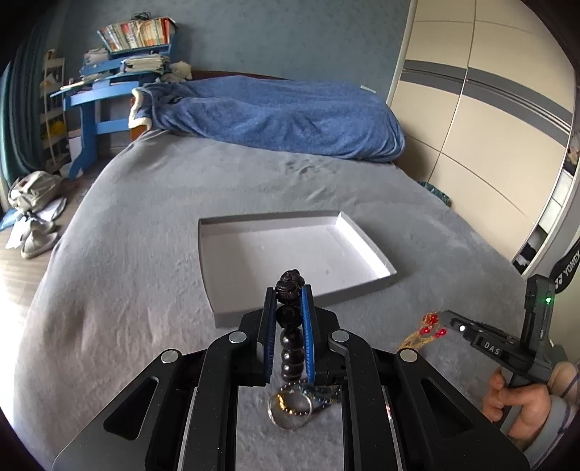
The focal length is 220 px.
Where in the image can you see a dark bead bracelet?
[288, 318]

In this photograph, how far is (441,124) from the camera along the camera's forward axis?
1219mm

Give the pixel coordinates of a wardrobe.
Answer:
[489, 127]

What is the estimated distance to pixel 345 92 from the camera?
1074 millimetres

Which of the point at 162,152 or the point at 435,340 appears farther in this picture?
the point at 162,152

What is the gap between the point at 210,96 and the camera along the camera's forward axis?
0.961 meters

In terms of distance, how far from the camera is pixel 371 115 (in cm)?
97.0

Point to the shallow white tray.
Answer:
(218, 312)

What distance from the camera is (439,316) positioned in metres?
0.229

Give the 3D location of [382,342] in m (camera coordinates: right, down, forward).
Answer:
(0.127, 0.143, 0.267)

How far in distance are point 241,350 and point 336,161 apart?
97.9 centimetres

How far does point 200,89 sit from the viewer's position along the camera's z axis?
0.957 meters

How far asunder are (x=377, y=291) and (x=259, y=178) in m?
0.435

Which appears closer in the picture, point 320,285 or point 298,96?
point 320,285

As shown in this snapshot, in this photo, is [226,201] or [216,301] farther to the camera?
[226,201]

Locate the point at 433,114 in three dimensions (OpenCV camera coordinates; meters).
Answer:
(1.115, -0.977, 1.276)

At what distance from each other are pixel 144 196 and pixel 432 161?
69.84 inches

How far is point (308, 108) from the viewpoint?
3.256ft

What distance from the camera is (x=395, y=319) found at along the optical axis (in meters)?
0.303

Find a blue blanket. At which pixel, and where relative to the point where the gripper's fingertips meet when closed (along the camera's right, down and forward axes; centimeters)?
[275, 116], offset (-6.7, -59.2, 77.6)

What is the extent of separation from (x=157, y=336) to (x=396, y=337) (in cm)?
31.8
